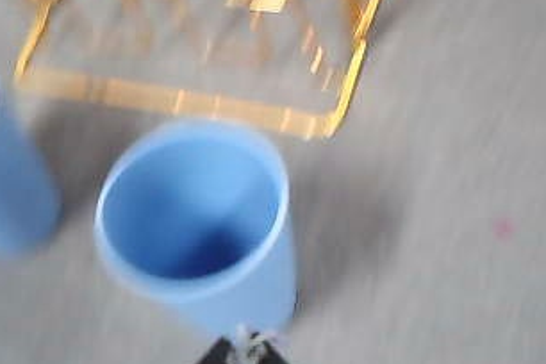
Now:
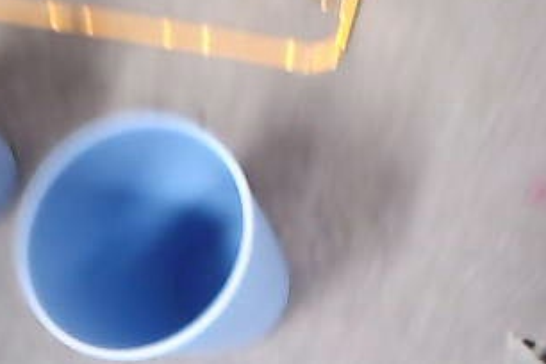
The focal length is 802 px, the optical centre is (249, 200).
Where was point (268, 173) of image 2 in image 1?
hidden
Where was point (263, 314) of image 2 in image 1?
[279, 304]
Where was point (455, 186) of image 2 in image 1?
[434, 222]
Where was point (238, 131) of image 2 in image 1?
hidden
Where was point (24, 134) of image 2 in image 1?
[67, 182]
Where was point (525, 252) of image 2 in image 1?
[490, 272]
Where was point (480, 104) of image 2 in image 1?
[453, 161]
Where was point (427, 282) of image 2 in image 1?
[411, 295]
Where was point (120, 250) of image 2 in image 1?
[161, 252]
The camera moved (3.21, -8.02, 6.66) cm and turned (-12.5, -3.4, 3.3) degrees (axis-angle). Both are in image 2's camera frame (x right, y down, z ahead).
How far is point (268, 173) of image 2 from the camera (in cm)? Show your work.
In image 1: hidden, so can't triangulate
Depth ≈ 36.9 cm
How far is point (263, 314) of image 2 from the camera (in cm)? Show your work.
In image 1: (279, 304)
Lens distortion: small
Corrected for the turn = (279, 304) rotated by (12.5, 3.4, -3.3) degrees = (328, 125)
Parallax in y = 125 - 314 = -189 px
Pixels from centre = 125 - 200 = -75 px
Depth = (focal length × move down - pixels from centre × move ahead) / parallax = (802 × (-8.02) - (-75) × 6.66) / (-189) = (-6432.04 - (-499.5)) / (-189) = -5932.54 / (-189) = 31.4 cm
